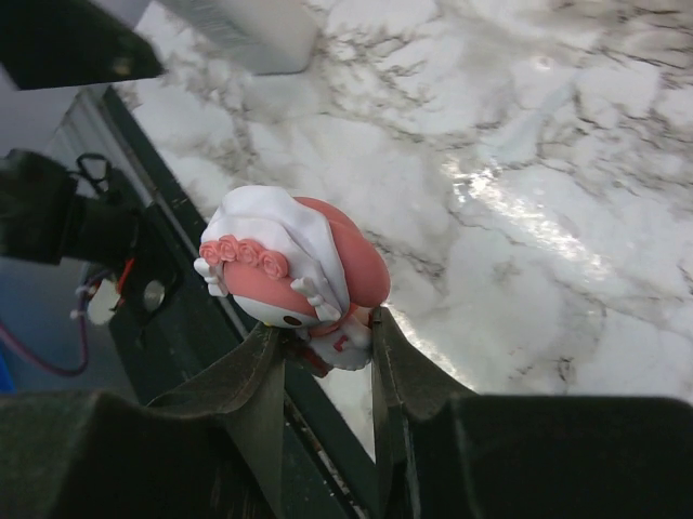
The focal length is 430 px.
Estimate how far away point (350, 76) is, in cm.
33.7
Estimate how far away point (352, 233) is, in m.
0.111
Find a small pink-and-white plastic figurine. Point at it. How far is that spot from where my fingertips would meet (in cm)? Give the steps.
Where the fingertips would meet: at (332, 318), depth ≈ 14.9 cm
Small pink-and-white plastic figurine: at (295, 262), depth ≈ 10.2 cm
Forward = object depth − fingertip depth = 10.2 − 14.9 = -4.7 cm
Right of the fingertips ≈ -0.7 cm
Down from the fingertips ≈ -2.0 cm
Straight-line distance = √(forward² + right² + down²) = √((-4.7)² + (-0.7)² + (-2.0)²) = 5.2 cm
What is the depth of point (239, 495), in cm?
6.1
